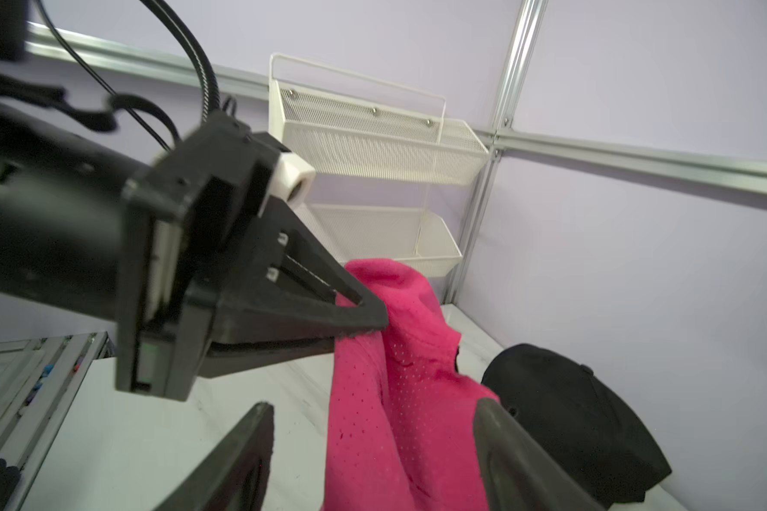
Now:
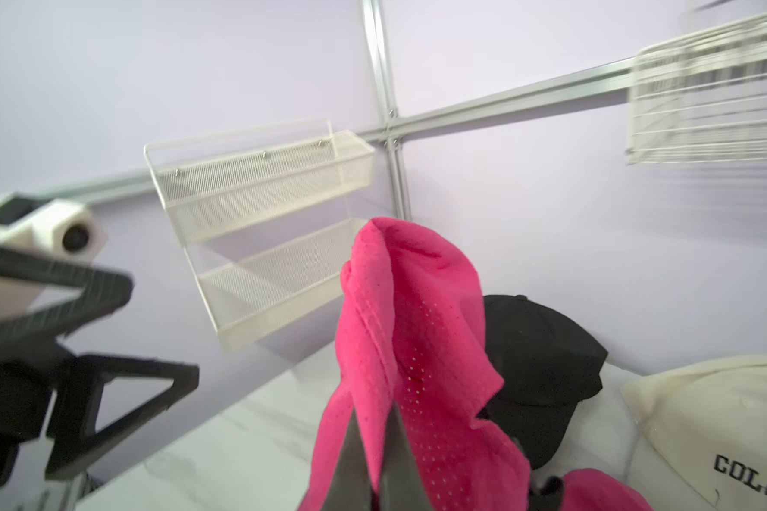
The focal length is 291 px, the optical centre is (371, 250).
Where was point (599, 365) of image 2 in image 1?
[657, 480]
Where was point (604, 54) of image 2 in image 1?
out of view
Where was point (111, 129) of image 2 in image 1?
[247, 23]
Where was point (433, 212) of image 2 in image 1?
[505, 239]
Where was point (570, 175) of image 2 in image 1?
[694, 268]
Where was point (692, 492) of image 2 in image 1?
out of view
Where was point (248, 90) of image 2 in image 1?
[383, 39]
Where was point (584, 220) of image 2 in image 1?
[689, 321]
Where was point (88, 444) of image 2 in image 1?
moved
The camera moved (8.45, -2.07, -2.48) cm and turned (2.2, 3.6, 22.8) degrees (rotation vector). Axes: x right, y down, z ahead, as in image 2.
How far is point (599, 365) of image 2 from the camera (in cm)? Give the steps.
Same point in image 1: (657, 480)
Lens distortion: small, but non-square pixels can throw off triangulation
Depth: about 36.8 cm
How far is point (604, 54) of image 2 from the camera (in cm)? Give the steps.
Same point in image 1: out of view, so can't triangulate
Depth: about 35.5 cm
